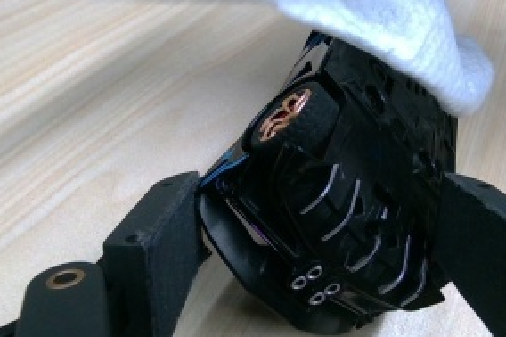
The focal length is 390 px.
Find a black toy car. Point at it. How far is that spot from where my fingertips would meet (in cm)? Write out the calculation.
Where the fingertips would meet: at (318, 198), depth: about 11.4 cm
Black toy car: at (319, 189), depth: about 7.9 cm
Forward = object depth - fingertip depth = 7.9 - 11.4 = -3.5 cm
Right of the fingertips: about -0.3 cm
Down from the fingertips: about -0.4 cm
Distance = sqrt(forward^2 + right^2 + down^2) = sqrt((-3.5)^2 + (-0.3)^2 + (-0.4)^2) = 3.5 cm
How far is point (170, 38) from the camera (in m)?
0.188
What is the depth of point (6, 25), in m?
0.175
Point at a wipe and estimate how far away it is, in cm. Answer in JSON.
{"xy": [380, 9], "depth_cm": 10.4}
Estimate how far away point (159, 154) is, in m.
0.147
